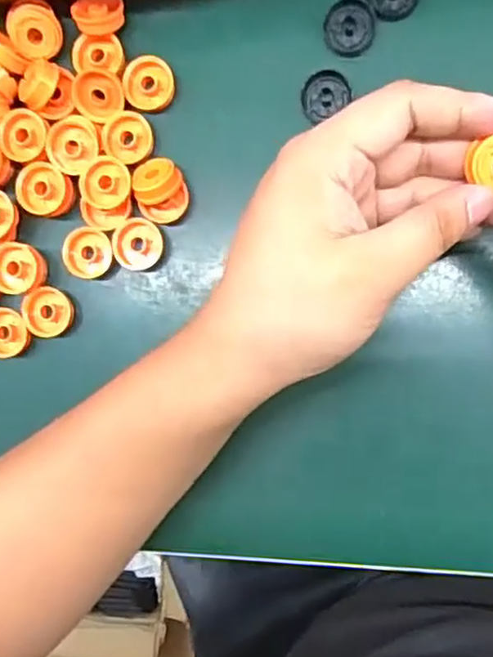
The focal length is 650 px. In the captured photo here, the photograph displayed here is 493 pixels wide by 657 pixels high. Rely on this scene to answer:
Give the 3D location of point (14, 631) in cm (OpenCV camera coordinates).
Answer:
(-10.6, 13.9, 29.5)

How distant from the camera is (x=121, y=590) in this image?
0.97m

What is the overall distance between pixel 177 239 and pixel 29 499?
0.491ft

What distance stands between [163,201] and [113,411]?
12.2 cm

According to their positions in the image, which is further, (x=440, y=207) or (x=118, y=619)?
(x=118, y=619)

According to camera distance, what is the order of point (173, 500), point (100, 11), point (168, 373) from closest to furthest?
point (168, 373)
point (173, 500)
point (100, 11)

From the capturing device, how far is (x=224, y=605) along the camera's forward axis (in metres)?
0.49

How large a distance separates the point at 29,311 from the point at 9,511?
0.11 metres

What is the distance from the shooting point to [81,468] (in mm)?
260

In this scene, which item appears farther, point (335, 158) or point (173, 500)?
point (173, 500)

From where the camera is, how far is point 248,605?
0.48 m

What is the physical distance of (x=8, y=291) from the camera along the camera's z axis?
345mm

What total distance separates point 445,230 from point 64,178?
0.642ft

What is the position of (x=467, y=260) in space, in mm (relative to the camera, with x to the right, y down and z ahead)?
(109, -34, 318)

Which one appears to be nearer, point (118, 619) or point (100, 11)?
point (100, 11)

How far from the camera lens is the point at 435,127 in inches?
9.28

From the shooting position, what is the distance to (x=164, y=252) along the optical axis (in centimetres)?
34.3

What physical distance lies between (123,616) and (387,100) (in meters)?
0.94

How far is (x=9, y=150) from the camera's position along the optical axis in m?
0.34

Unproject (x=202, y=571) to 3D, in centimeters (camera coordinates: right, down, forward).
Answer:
(-3.4, 19.1, 50.1)

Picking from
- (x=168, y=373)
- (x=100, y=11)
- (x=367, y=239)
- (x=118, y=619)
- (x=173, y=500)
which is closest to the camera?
(x=367, y=239)

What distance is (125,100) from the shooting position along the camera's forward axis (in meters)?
0.34

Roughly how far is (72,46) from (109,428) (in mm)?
204
